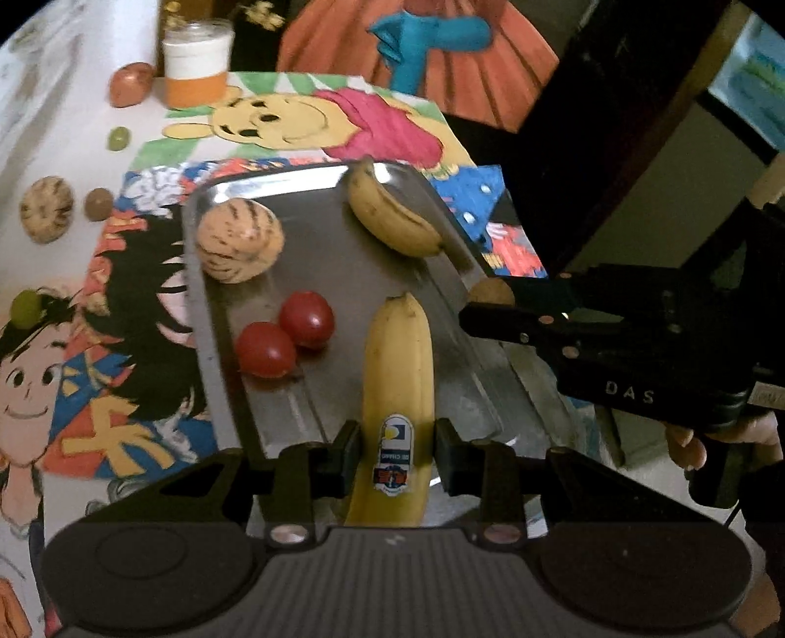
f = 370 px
Operator: A vertical line sweeps across the photo from left to right. Which does it reach last, the reddish fruit near (306,317) or the green grape near (118,136)?
Robot: The reddish fruit.
Operator: Coming at the green grape near (118,136) from the same side as the reddish fruit near (306,317): is that the right or left in the camera image?
Robot: Right.
